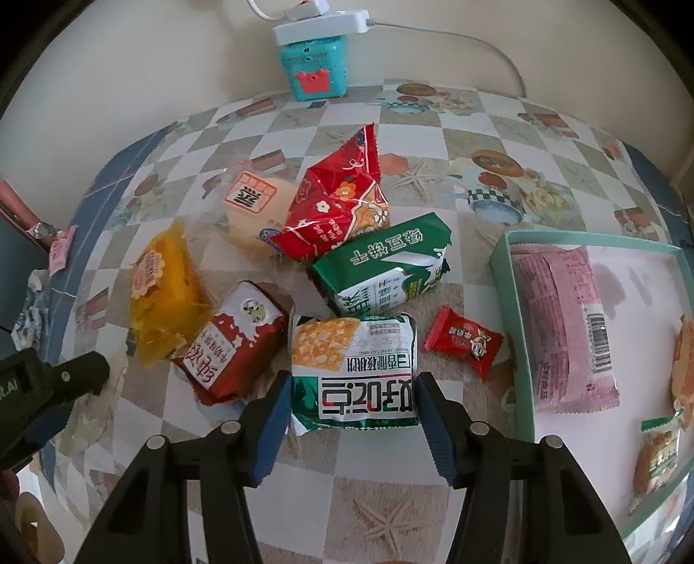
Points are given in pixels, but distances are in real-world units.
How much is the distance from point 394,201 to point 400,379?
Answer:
Approx. 13.5 cm.
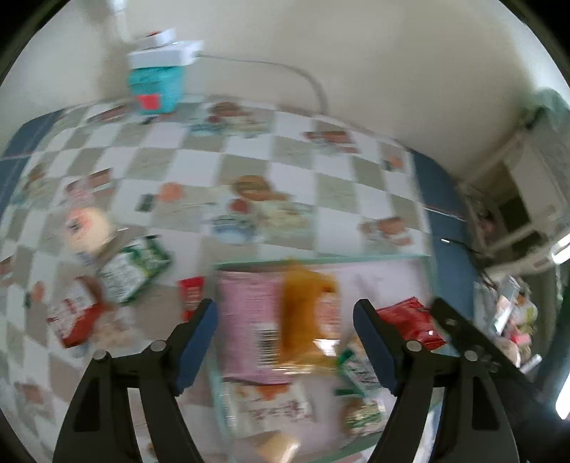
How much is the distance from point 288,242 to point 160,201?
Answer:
Approx. 16.3 cm.
